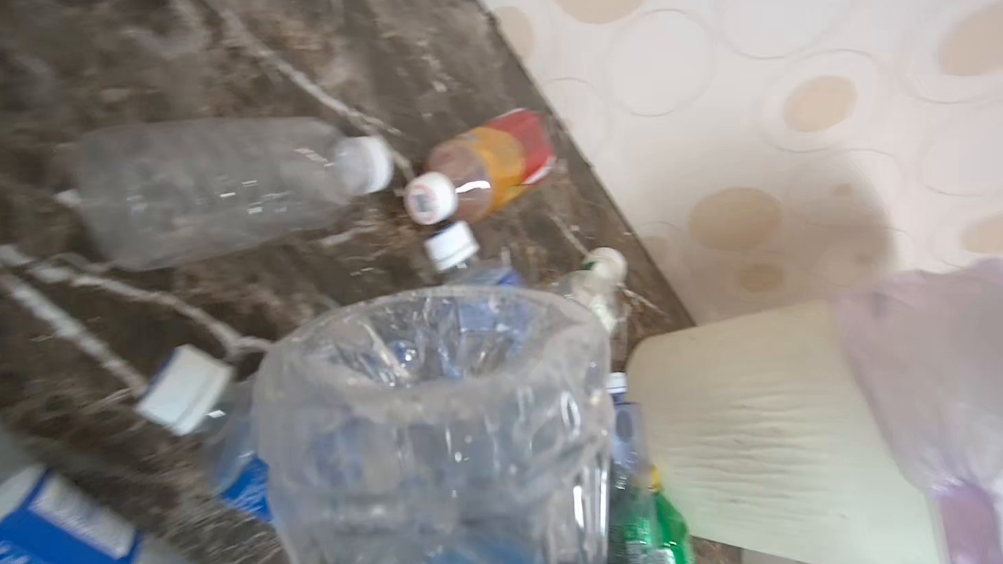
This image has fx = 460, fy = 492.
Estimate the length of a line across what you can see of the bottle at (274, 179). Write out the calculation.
Actual size ≈ 16.1 cm
Edges: (79, 205), (393, 164)
Size in pixels = √((393 - 79)² + (205 - 164)²) = 317 px
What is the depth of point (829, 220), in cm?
54.3
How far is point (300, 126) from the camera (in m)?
0.240
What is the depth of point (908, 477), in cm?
32.9
